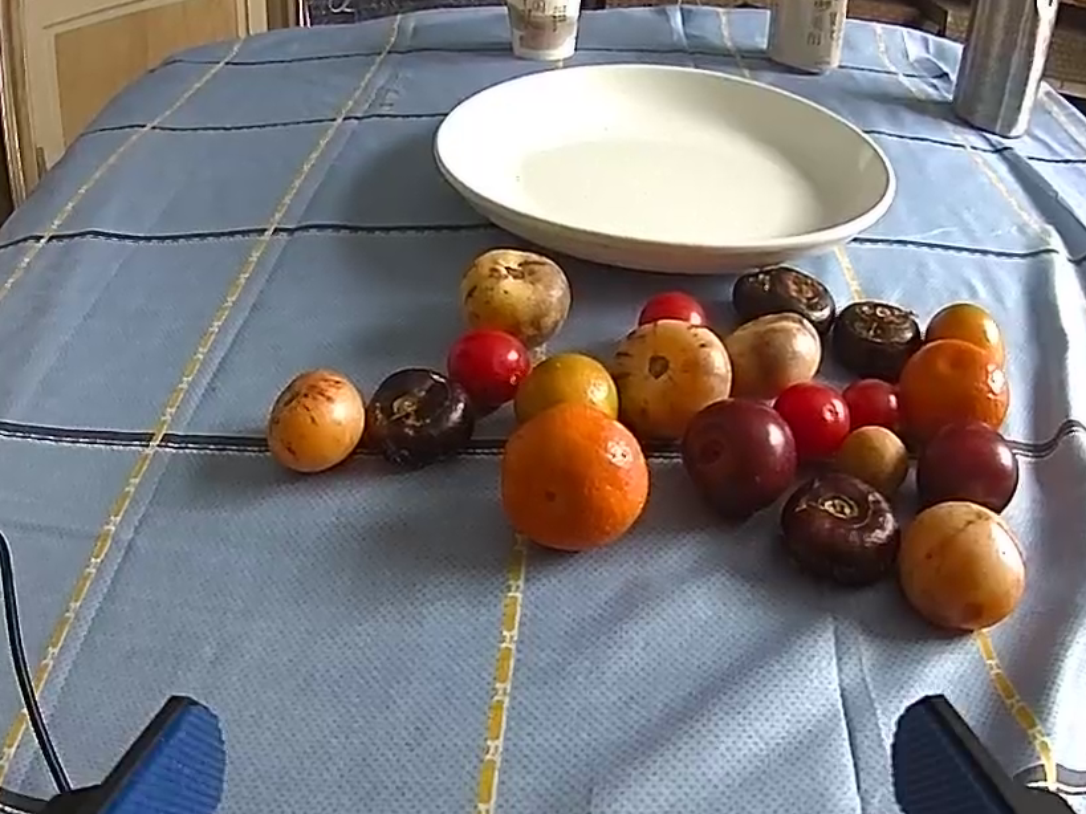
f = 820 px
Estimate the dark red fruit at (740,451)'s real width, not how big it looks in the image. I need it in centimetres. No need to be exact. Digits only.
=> 4
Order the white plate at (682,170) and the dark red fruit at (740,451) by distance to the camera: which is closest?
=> dark red fruit
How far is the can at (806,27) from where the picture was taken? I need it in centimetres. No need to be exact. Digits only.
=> 59
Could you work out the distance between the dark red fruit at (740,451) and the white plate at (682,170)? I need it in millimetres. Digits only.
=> 260
